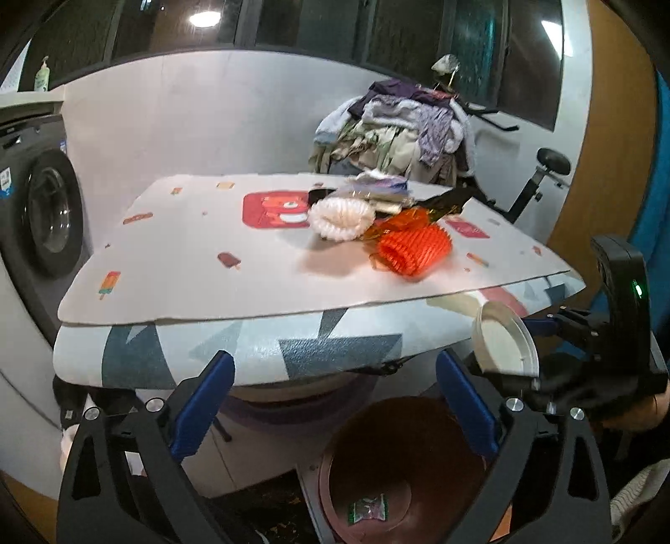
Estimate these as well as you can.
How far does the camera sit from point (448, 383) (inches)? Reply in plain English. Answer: Point (448, 383) sits 3.8 in from the camera.
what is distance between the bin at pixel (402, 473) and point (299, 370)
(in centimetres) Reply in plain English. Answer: The estimated distance from point (299, 370) to the bin at pixel (402, 473) is 44.8 cm.
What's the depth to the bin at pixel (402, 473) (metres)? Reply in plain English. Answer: Looking through the camera, the bin at pixel (402, 473) is about 0.428 m away.
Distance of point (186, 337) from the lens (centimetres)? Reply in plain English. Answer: The depth of point (186, 337) is 20.3 cm.
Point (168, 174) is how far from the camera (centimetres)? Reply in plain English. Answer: Point (168, 174) lies at roughly 95.3 cm from the camera.
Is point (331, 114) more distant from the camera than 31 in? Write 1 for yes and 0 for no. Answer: 1
